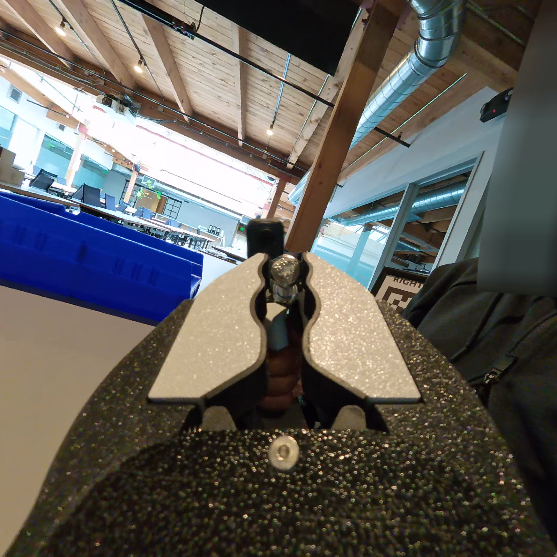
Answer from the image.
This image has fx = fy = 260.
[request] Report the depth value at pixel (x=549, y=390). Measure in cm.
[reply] Around 18.9 cm
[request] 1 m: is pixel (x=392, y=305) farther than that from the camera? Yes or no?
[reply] No
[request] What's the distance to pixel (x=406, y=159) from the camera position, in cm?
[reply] Around 332.6 cm
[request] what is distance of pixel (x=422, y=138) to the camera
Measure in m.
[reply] Around 3.153 m
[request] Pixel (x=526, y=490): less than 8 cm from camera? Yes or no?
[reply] No
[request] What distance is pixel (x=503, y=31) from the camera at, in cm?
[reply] Around 181.5 cm
